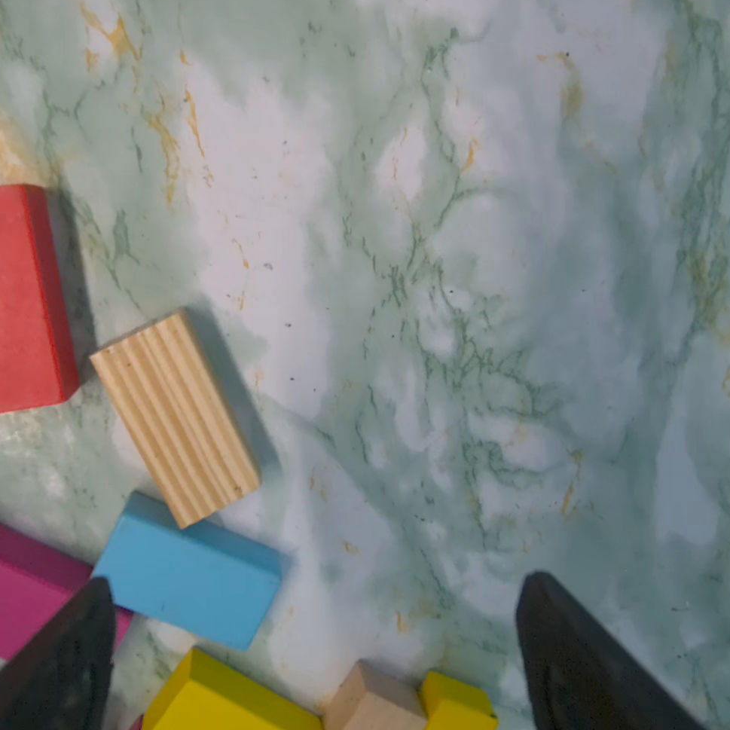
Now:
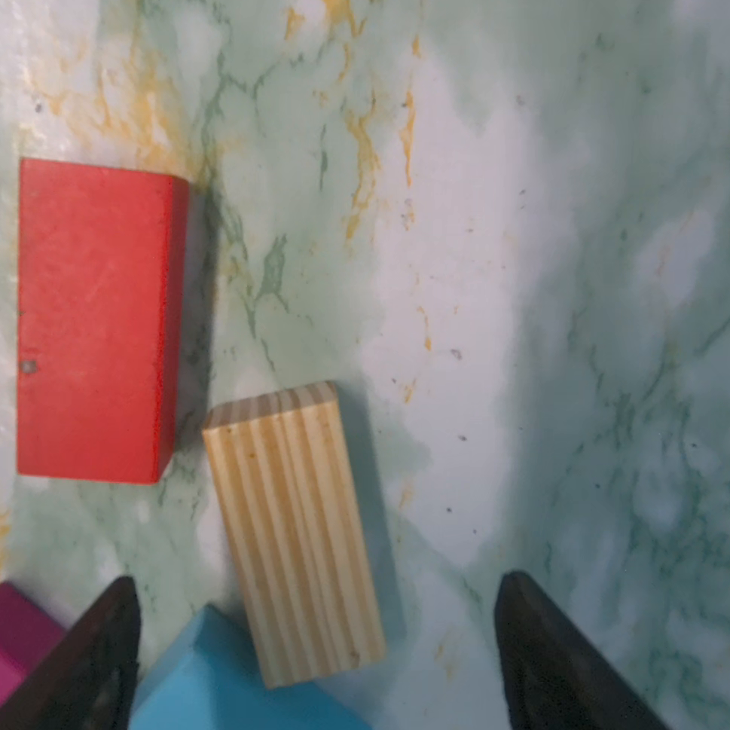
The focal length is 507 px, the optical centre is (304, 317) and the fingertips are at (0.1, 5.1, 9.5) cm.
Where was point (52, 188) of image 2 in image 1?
out of view
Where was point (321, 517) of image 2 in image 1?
[190, 399]
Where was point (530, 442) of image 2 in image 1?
[337, 316]
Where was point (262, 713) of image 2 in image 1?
[184, 547]
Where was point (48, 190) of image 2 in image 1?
out of view
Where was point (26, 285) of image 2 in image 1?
out of view
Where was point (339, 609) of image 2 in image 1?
[219, 460]
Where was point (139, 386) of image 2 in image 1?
[36, 334]
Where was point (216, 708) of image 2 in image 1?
[150, 552]
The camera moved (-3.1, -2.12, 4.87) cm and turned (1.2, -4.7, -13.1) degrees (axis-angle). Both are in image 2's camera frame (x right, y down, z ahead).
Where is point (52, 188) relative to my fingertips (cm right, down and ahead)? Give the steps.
In image 1: out of view, so can't triangulate
Depth by eye ~ 9.6 cm
Right of the camera = (x - centre x) * depth / focal length = (52 - 304) * 9.6 / 507 = -4.8 cm
Down from the camera = (y - centre y) * depth / focal length = (188 - 317) * 9.6 / 507 = -2.4 cm
Offset = (right, down, depth) - fingertips = (-4.8, -2.4, 9.6) - (0.1, 5.1, 9.5) = (-4.9, -7.5, 0.1) cm
If I closed now, would that point be between the fingertips? no
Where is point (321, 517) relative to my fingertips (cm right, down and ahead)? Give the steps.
In image 1: (190, 399)
Lens distortion: small
Without the rotation = (190, 399) rotated by (-1.2, 4.7, 13.1) degrees = (216, 385)
Parallax in y = 385 - 517 = -132 px
Pixels from centre = 385 - 317 = 68 px
Depth = (focal length * move down - pixels from centre * move ahead) / parallax = (507 * (-2.12) - 68 * 4.87) / (-132) = (-1074.84 - 331.16) / (-132) = -1406 / (-132) = 10.7 cm
Right of the camera ~ 0.4 cm
Down from the camera ~ 3.9 cm
Offset = (right, down, depth) - fingertips = (0.4, 3.9, 10.7) - (0.1, 5.1, 9.5) = (0.3, -1.2, 1.2) cm
If I closed now, would that point be between the fingertips? maybe
